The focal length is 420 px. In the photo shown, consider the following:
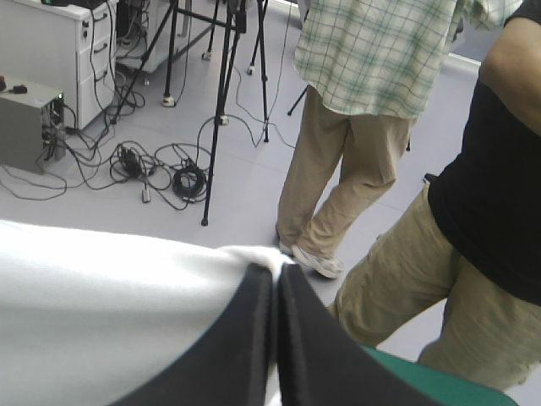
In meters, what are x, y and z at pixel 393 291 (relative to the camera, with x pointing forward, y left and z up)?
(0.857, -0.253, -0.220)

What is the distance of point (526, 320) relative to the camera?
2.160 feet

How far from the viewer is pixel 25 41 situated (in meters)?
1.81

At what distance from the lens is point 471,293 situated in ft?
2.37

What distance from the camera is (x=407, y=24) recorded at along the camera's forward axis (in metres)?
1.00

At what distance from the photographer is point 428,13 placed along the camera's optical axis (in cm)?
97.8

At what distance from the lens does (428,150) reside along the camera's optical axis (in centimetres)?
300.1

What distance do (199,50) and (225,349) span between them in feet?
11.38

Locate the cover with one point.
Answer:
[110,313]

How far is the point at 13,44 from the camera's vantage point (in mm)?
1816

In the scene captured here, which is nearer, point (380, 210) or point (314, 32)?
point (314, 32)

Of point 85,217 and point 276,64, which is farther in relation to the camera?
point 276,64

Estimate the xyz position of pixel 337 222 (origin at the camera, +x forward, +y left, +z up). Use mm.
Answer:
(1537, -252, -145)

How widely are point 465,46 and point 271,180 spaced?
314.9 cm

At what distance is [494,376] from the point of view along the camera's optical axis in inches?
28.67

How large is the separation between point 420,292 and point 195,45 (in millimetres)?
3001

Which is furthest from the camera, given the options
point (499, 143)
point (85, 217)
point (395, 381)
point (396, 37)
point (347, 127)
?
point (85, 217)

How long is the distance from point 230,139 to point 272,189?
482 mm
